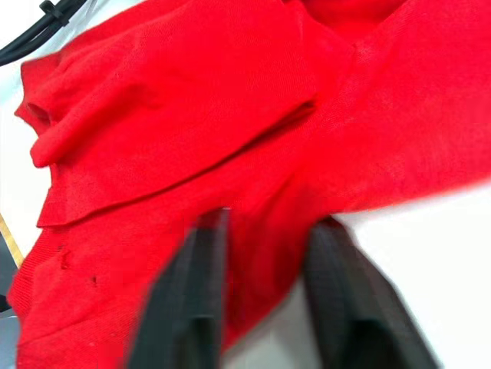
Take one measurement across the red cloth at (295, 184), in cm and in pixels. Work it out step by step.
Physical size ~ 14.7 cm
Opposite edges: (53, 184), (464, 184)
Size in the image = 464 - 53 = 411 px
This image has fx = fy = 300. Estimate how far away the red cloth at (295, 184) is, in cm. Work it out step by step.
Distance from the camera = focal length * physical size / size in the image = 300 * 14.7 / 411 = 10.7 cm
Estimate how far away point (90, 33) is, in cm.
15.9
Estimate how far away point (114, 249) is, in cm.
10.7
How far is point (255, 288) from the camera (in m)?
0.086
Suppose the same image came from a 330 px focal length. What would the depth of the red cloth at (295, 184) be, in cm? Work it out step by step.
Distance from the camera = focal length * physical size / size in the image = 330 * 14.7 / 411 = 11.8 cm
